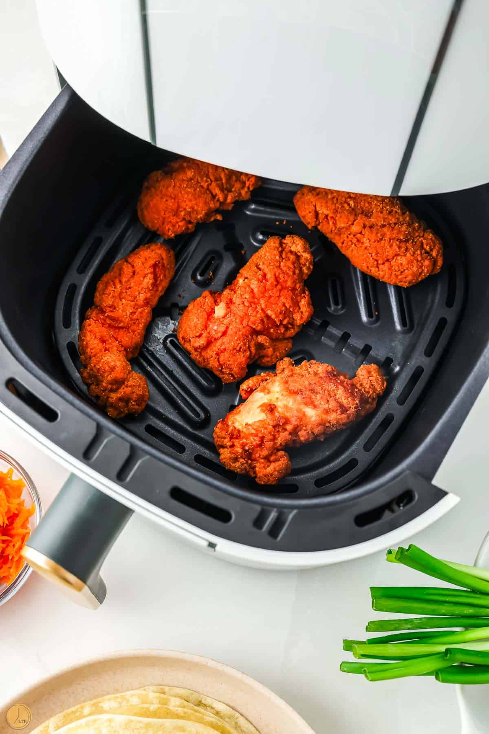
Could you tell me the width of the fried chicken tender at x=122, y=327 (centimeters)? Leave out the unit.
3.8
Check whether the air fryer basket handle at x=76, y=540 measures more than 2 cm from side to side. Answer yes or no.
yes
Actual length of the fried chicken tender at x=122, y=327, please. [centimeters] Leave out the unit.
10.6
